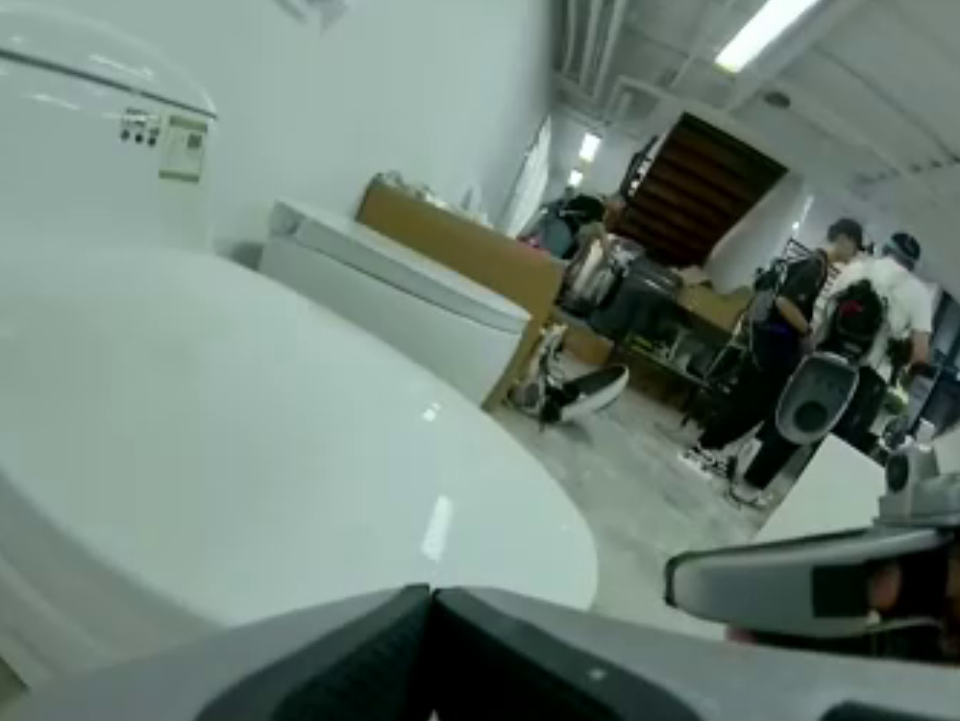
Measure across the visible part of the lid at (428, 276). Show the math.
Actual size ≈ 63.9 cm
Edges: (275, 211), (527, 319)
Apparent size = √((527 − 275)² + (319 − 211)²) = 274 px
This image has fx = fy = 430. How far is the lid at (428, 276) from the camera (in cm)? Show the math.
Depth = focal length × actual size / apparent size = 430 × 63.9 / 274 = 100.3 cm
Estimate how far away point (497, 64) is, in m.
2.230
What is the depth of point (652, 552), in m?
1.216
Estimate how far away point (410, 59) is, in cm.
137.0
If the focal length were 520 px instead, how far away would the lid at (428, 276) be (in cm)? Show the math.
Depth = focal length × actual size / apparent size = 520 × 63.9 / 274 = 121.3 cm
